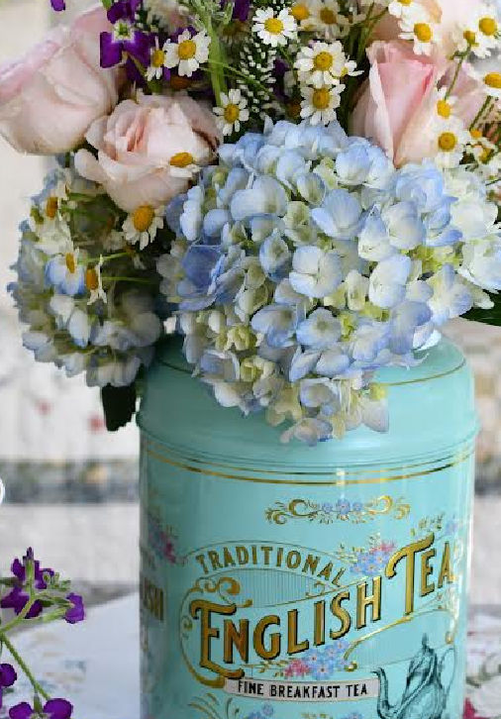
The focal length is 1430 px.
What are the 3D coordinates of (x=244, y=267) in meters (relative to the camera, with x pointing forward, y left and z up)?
(0.61, 0.00, 0.04)

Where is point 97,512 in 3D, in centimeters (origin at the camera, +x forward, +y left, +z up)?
(177, 19, -19)

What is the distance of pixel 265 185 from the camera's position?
24.0 inches

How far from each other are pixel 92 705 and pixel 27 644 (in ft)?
0.34

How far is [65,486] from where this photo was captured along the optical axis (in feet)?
5.79

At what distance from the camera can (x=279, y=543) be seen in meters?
0.67

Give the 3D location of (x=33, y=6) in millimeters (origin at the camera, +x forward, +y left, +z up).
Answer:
(2401, 365, 593)

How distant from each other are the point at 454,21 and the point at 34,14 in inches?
72.2

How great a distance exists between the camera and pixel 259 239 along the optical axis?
0.61 meters

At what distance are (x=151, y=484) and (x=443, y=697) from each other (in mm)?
183

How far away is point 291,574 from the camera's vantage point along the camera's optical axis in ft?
2.19

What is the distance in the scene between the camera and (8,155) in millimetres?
2331

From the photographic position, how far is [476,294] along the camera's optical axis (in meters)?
0.65

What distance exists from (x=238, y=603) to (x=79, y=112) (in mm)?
245

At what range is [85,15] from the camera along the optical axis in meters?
0.69

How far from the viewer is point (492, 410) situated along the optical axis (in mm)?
1751

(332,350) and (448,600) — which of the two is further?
(448,600)

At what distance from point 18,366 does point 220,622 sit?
1113 millimetres

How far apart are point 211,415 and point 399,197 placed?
0.14 meters
